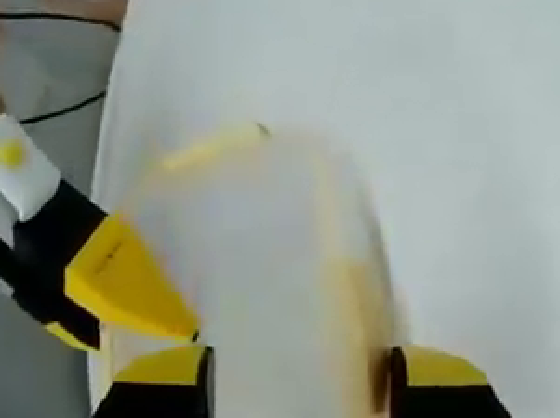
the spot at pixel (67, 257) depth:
10 centimetres
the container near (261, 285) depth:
21 centimetres
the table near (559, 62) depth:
17 centimetres
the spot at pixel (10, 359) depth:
24 centimetres
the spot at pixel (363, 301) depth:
18 centimetres
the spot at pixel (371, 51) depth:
23 centimetres
